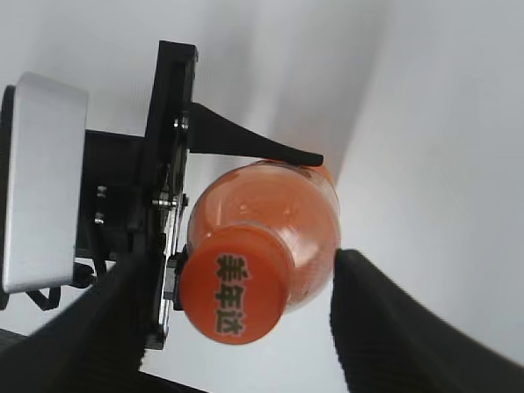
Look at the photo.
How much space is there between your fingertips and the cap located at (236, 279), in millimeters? 8
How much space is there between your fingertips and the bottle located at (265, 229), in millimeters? 18
